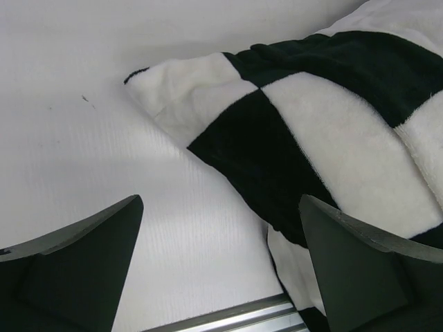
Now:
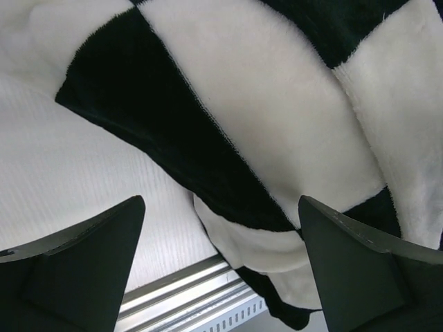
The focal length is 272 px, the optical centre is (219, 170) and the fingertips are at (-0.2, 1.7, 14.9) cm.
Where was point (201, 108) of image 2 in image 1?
[300, 151]
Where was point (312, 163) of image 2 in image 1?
[380, 195]
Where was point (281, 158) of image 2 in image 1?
[356, 189]
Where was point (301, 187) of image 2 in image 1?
[371, 215]
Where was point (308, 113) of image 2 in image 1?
[376, 159]
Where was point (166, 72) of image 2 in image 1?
[278, 128]
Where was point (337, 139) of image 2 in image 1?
[400, 177]
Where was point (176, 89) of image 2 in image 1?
[283, 139]
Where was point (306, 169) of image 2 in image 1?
[375, 199]
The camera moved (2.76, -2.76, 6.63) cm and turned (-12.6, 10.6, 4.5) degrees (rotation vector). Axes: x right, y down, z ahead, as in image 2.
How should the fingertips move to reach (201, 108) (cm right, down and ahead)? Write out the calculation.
Match in image 1: (300, 151)
Lens distortion: small
Without the rotation = (300, 151) rotated by (12.6, -10.6, -4.5) degrees = (246, 86)
Parallax in x = 246 - 201 = 45 px
Pixels from centre = 246 - 219 = 27 px
Depth = (focal length × move right - pixels from centre × move ahead) / parallax = (272 × 2.76 - 27 × 6.63) / 45 = (750.72 - 179.01) / 45 = 571.71 / 45 = 12.7 cm
Right of the camera = (x - centre x) × depth / focal length = (201 - 219) × 12.7 / 272 = -0.8 cm
Down from the camera = (y - centre y) × depth / focal length = (108 - 170) × 12.7 / 272 = -2.9 cm
From the fingertips = (right, down, depth) - fingertips = (-0.8, -2.9, 12.7) - (-0.2, 1.7, 14.9) = (-0.6, -4.6, -2.2) cm
Between the fingers? no
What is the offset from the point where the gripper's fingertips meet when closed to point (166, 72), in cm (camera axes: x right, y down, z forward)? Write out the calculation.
Match in image 1: (278, 128)
Lens distortion: small
Without the rotation = (278, 128) rotated by (12.6, -10.6, -4.5) degrees = (223, 62)
Parallax in x = 223 - 166 = 57 px
Pixels from centre = 223 - 219 = 4 px
Depth = (focal length × move right - pixels from centre × move ahead) / parallax = (272 × 2.76 - 4 × 6.63) / 57 = (750.72 - 26.52) / 57 = 724.2 / 57 = 12.7 cm
Right of the camera = (x - centre x) × depth / focal length = (166 - 219) × 12.7 / 272 = -2.5 cm
Down from the camera = (y - centre y) × depth / focal length = (72 - 170) × 12.7 / 272 = -4.6 cm
From the fingertips = (right, down, depth) - fingertips = (-2.5, -4.6, 12.7) - (-0.2, 1.7, 14.9) = (-2.3, -6.3, -2.2) cm
Between the fingers? no
